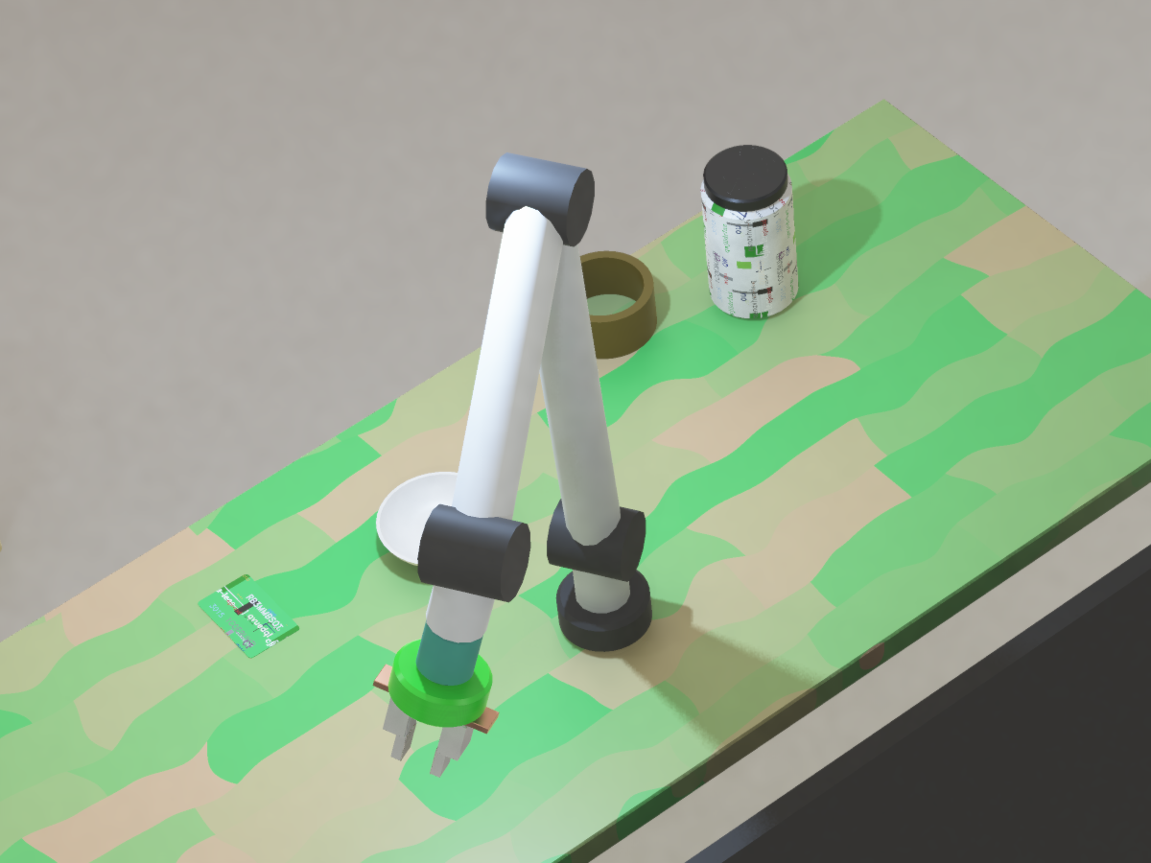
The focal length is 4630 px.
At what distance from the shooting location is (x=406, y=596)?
13.410 ft

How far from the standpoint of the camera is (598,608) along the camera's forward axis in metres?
4.00

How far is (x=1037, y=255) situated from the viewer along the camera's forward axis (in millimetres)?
4317

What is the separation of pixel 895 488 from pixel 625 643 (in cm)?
29.7

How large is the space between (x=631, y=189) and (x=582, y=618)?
1.76 meters

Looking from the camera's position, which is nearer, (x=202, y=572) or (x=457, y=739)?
(x=457, y=739)

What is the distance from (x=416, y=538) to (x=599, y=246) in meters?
1.55

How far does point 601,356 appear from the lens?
4.27 meters

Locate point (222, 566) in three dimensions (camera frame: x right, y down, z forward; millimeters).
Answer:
(-315, 120, 4130)

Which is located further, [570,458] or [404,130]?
[404,130]

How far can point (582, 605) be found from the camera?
157.94 inches

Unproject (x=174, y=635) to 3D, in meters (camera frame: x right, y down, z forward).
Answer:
(-0.353, 0.179, 4.078)

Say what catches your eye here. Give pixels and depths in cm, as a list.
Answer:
- card (248, 616): 408.6 cm
- jar (749, 231): 420.1 cm

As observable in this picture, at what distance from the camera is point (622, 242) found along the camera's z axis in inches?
221.97

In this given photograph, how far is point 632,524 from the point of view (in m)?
3.95

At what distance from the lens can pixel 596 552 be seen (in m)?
3.94

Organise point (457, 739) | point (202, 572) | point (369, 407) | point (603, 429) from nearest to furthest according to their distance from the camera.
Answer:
point (457, 739)
point (603, 429)
point (202, 572)
point (369, 407)

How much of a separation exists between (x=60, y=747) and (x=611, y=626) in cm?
48.7
